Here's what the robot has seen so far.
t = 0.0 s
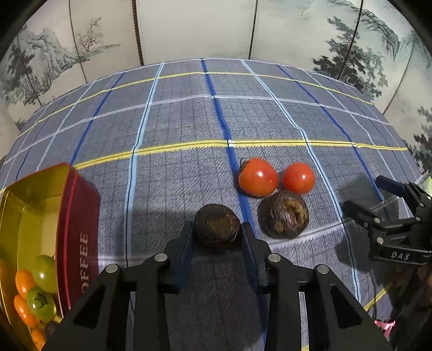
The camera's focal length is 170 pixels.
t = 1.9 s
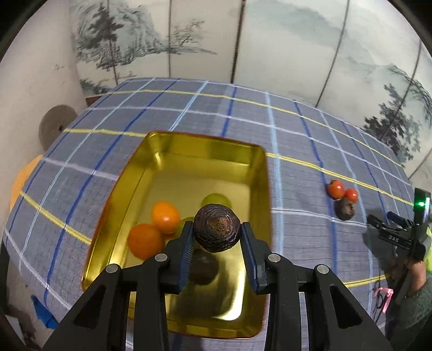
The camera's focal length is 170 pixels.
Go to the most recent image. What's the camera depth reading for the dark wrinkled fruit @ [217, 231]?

10.4 centimetres

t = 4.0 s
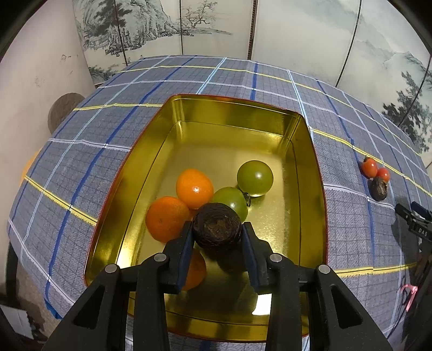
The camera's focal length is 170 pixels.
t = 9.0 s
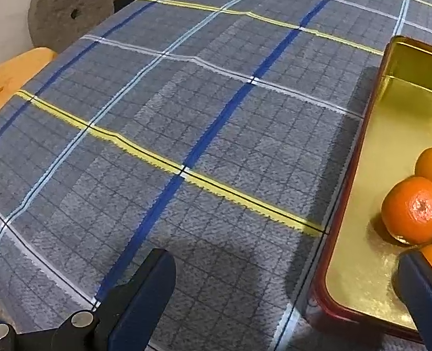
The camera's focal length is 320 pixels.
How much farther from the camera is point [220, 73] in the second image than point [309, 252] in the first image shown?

64.1 centimetres

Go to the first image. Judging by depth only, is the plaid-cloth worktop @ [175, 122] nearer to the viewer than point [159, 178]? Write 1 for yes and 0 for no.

0

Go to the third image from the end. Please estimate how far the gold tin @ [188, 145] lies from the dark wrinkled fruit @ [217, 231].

17.2 centimetres

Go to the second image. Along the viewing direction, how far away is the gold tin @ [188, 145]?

24.5 centimetres

